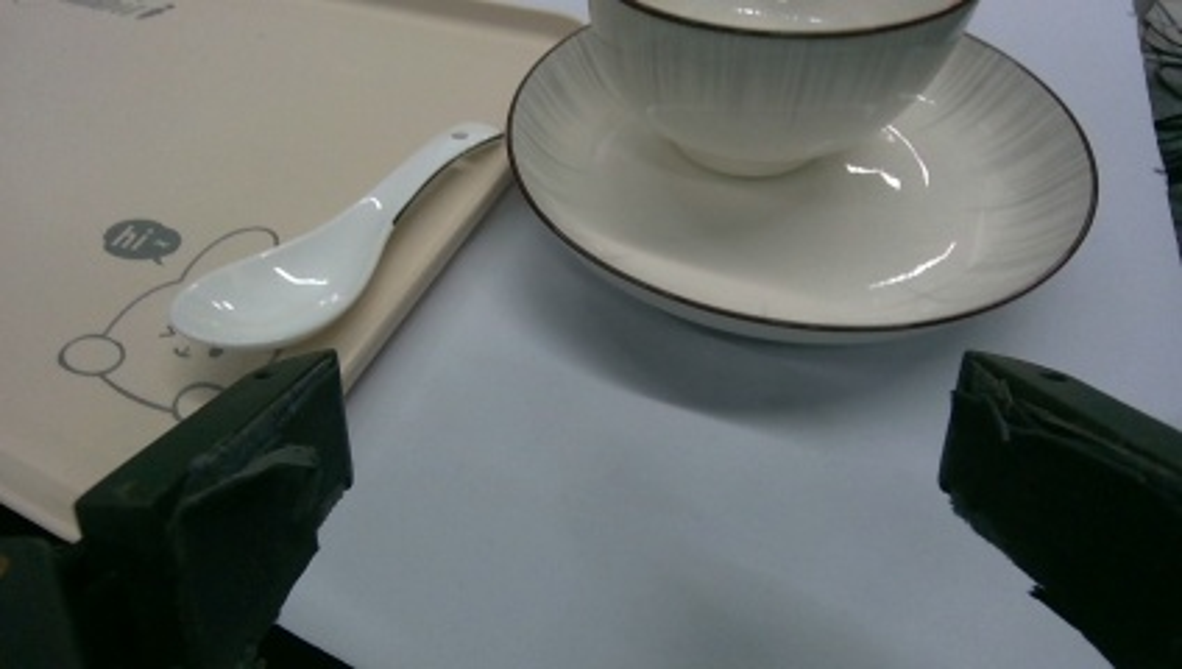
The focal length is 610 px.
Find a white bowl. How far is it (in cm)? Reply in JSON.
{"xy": [765, 82], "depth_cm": 15.4}
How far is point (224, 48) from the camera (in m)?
0.297
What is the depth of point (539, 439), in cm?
16.5
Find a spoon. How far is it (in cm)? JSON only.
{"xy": [263, 299], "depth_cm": 18.1}
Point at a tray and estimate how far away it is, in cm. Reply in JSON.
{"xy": [207, 118], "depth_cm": 26.2}
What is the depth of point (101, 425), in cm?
17.1
